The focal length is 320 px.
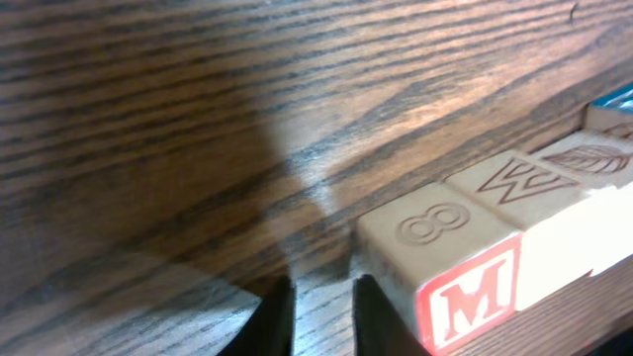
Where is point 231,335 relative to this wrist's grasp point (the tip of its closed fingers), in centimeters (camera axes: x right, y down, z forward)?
(-2.5, 1.3, 0.0)

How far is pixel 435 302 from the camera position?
2.87 inches

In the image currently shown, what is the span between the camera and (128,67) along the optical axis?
0.197 feet

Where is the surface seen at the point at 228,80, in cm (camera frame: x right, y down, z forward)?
(-1.9, -2.1, 6.7)

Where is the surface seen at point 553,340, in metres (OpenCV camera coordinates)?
(0.134, 0.092, 0.181)

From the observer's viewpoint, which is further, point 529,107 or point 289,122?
point 529,107

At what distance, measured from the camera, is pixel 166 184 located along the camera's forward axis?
0.071 metres

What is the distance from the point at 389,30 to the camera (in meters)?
0.075

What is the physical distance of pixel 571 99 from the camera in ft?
0.347

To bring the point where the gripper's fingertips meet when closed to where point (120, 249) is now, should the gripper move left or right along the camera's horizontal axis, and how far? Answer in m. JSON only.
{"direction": "left", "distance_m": 0.045}

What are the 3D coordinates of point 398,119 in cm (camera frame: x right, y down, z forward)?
(2.1, -1.6, 8.5)

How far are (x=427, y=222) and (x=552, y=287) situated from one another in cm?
4.1

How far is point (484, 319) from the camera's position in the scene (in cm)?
8.2

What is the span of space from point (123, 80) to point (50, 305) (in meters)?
0.055

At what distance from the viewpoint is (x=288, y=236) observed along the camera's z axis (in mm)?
88

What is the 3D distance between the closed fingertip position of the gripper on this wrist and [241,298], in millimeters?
21

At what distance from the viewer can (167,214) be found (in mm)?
74

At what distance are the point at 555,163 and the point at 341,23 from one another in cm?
8.2

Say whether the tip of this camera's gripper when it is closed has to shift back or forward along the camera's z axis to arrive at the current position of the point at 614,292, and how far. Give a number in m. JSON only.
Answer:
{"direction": "forward", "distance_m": 0.088}

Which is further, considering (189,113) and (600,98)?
(600,98)

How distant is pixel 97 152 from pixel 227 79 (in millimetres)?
30

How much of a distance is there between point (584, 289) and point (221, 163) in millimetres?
199

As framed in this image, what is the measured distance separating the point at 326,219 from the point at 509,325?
128 millimetres

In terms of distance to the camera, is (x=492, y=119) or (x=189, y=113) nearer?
(x=189, y=113)

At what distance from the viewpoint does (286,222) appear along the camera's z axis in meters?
0.086
